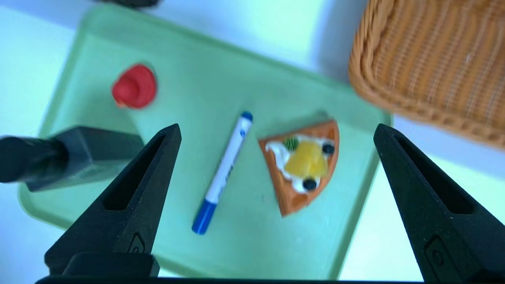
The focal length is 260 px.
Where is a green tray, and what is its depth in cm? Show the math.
Location: (219, 81)
Edge pixels: (50, 104), (359, 213)
Span in the image = √((359 - 50)² + (213 - 104)²) = 328 px
True span ≈ 39.2 cm
Distance from the camera = focal length · true span / span in the image = 260 · 39.2 / 328 = 31.1 cm
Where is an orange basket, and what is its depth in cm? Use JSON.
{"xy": [427, 64], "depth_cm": 29.1}
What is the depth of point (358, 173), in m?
0.294
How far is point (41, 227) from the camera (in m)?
0.306
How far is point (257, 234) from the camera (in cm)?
29.5
